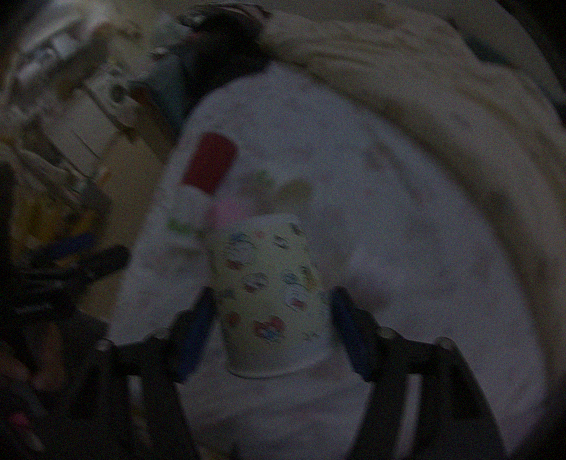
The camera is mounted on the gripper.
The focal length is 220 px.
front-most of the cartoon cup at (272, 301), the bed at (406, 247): The cartoon cup
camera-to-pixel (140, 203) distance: 118.4 centimetres
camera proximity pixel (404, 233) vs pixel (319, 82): Pixel (404, 233)
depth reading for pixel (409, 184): 31.3 centimetres
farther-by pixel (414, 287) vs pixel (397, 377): 19.7 centimetres
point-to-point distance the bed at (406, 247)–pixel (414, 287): 6.1 centimetres
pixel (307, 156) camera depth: 39.8 centimetres
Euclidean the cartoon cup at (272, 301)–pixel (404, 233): 28.3 centimetres
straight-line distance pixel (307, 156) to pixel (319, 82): 33.6 centimetres
